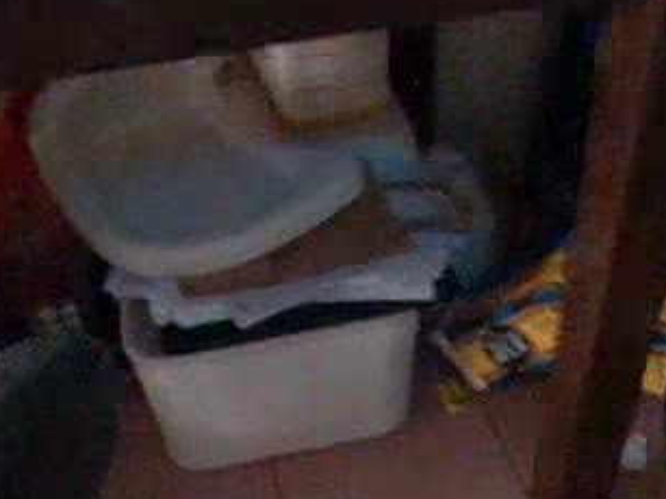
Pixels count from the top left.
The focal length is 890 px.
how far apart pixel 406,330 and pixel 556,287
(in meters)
0.192 meters or so.

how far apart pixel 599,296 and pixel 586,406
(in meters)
0.139 meters or so.

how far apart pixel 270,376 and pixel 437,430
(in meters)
0.230 meters or so.

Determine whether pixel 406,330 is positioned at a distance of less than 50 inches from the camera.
yes

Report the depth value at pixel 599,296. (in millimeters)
Looks like 677 millimeters.

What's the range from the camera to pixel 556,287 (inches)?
About 39.3 inches.

